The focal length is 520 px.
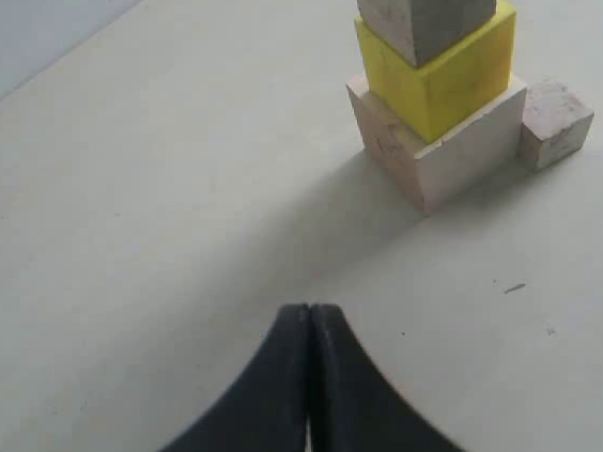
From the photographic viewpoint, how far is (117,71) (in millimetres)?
541

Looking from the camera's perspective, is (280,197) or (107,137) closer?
(280,197)

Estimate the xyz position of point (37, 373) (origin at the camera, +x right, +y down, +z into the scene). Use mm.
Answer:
(-200, 112, 413)

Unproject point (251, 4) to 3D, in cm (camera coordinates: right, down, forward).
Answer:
(-5.0, -22.4, 52.7)

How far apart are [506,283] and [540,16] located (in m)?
0.23

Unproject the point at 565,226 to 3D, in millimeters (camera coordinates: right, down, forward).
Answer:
(173, 0, 346)

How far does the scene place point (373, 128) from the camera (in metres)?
0.35

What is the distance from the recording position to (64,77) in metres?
0.56

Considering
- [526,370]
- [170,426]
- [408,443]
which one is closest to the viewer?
[408,443]

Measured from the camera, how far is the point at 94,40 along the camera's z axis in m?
0.57

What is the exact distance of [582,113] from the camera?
1.096 ft

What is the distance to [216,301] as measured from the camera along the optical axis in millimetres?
395

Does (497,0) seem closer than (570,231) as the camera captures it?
Yes

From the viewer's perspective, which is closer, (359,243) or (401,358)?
(401,358)

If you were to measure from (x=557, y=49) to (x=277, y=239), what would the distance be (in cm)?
26.3

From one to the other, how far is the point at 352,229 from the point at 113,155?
0.24 m

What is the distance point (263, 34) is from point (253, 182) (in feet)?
0.54

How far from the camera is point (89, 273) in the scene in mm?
440

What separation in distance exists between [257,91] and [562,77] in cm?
25.1

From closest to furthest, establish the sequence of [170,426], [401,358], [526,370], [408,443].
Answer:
[408,443]
[526,370]
[401,358]
[170,426]

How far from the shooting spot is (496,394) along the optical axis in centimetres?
31.6

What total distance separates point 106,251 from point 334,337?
38.4 cm

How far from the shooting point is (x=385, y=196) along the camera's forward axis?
0.39 metres
